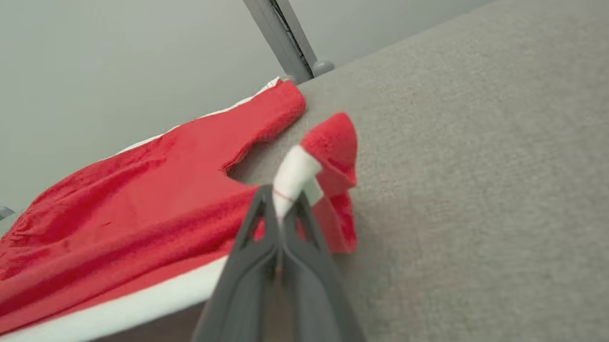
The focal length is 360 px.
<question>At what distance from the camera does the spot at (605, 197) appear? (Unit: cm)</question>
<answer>About 15.2 cm</answer>
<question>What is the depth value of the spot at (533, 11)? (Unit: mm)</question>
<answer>About 270 mm</answer>
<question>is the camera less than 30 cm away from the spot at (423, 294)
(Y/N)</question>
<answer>Y</answer>
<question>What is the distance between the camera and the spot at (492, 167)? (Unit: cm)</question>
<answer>About 18.5 cm</answer>
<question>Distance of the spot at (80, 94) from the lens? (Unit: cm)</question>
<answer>About 70.2 cm</answer>
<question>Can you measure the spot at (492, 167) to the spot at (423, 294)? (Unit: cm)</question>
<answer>About 7.8 cm</answer>
